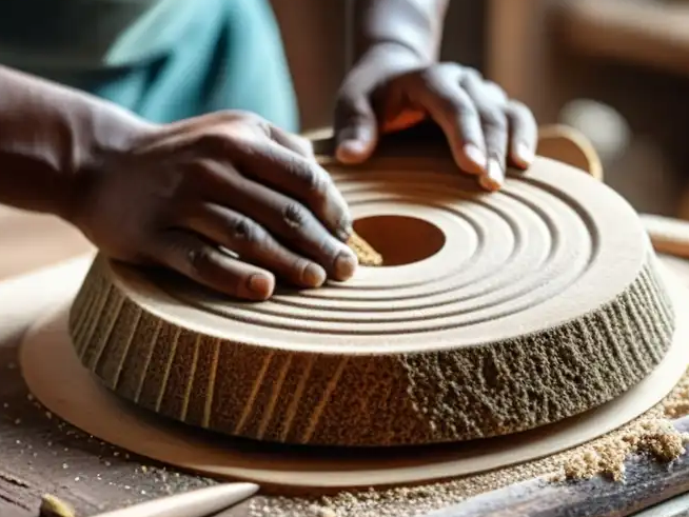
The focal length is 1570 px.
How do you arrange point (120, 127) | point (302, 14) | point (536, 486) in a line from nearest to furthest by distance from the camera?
point (536, 486), point (120, 127), point (302, 14)

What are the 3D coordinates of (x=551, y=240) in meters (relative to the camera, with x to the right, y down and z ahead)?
(0.19, -0.02, 1.46)

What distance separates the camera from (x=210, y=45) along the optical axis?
7.15 ft

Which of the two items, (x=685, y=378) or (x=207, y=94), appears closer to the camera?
(x=685, y=378)

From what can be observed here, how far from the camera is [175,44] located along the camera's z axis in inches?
83.5

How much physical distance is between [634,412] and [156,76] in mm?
1027

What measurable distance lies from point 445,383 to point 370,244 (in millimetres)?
355

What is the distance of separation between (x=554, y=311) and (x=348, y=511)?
9.9 inches

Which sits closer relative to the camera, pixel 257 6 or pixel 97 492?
pixel 97 492

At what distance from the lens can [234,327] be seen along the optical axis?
1.28 metres

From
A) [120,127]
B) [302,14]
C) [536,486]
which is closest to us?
[536,486]

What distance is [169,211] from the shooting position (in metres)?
1.34

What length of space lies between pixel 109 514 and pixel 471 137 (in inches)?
23.4

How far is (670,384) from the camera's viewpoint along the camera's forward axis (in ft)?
4.54

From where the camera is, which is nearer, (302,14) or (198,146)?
(198,146)

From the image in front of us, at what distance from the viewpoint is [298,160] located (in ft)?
4.44

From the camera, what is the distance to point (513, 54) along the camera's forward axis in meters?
3.09

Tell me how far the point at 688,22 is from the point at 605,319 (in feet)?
5.49

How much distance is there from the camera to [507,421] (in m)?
1.26

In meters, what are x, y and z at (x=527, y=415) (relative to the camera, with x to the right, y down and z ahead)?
(0.15, 0.13, 1.27)

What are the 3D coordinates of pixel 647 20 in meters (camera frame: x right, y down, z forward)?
(0.56, -0.44, 2.91)

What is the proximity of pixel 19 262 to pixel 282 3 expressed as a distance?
54.7 inches

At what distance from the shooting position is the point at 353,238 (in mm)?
1467
